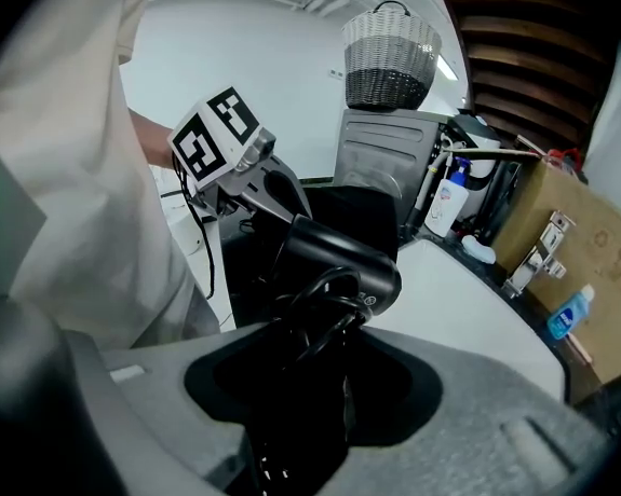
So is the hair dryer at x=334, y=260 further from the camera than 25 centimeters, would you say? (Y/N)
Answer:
N.
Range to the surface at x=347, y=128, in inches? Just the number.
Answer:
27.5
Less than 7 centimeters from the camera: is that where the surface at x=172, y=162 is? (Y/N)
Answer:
N.
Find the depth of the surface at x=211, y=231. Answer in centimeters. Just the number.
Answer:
169.6
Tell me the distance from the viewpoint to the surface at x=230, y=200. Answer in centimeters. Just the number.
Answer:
19.6
